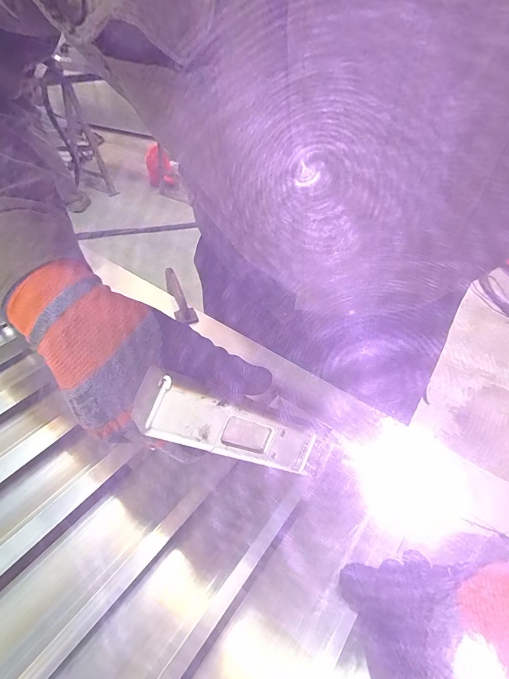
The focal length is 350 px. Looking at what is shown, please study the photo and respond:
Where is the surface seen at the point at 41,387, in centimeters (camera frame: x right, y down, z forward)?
(-24.7, 5.6, 40.7)

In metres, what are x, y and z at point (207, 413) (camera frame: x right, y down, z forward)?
(-0.026, 0.041, 0.197)

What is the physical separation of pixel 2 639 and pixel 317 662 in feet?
0.72

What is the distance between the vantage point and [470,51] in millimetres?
154

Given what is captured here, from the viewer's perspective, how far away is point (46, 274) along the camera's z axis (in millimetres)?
219

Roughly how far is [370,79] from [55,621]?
389 millimetres

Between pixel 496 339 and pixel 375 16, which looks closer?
pixel 375 16

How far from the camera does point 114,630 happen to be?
0.837 feet

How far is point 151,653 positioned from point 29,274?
0.859 feet

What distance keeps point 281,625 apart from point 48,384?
344 mm

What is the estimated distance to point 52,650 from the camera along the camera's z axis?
234 millimetres

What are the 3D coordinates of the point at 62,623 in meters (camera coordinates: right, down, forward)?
(-0.133, 0.197, 0.243)

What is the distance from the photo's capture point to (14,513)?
30.3cm

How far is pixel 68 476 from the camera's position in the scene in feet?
1.06

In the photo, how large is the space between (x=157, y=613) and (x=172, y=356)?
0.19 metres

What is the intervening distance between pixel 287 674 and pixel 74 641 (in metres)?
0.15

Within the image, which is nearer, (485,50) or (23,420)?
(485,50)

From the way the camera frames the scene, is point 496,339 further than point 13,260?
Yes

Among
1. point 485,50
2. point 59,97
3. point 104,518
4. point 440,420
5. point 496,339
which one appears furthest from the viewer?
point 496,339

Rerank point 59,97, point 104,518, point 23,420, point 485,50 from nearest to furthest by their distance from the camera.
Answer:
point 485,50 < point 59,97 < point 104,518 < point 23,420

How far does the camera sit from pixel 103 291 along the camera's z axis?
233 mm

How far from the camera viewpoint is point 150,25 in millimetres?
130

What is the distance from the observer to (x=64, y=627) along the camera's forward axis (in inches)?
9.48
